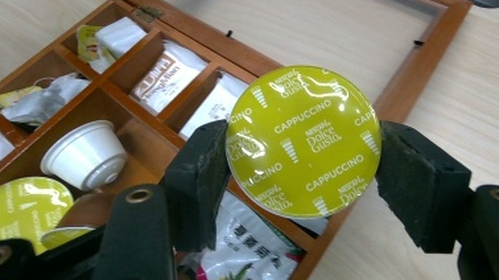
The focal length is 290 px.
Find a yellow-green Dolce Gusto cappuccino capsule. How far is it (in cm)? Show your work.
Location: (302, 132)
Endpoints: (303, 66), (303, 217)
Apparent size = 217 - 66 = 151 px
Real size: about 4.5 cm
Depth = focal length * real size / apparent size = 290 * 4.5 / 151 = 8.6 cm
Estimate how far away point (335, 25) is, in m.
0.281
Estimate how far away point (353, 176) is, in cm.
8.6
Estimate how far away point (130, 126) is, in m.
0.241
